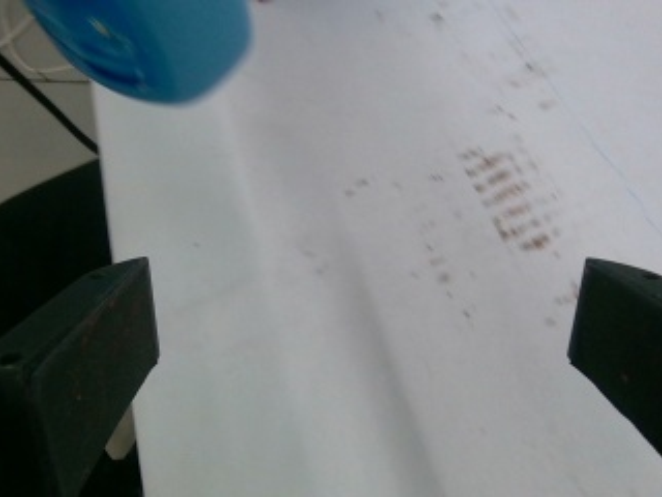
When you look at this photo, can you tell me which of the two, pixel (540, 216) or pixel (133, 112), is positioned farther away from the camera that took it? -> Pixel (133, 112)
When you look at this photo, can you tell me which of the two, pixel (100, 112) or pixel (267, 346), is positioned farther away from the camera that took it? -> Pixel (100, 112)
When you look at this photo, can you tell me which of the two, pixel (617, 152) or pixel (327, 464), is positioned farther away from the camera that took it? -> Pixel (617, 152)
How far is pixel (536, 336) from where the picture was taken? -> 0.23 m
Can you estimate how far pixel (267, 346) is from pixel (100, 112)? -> 0.22 m
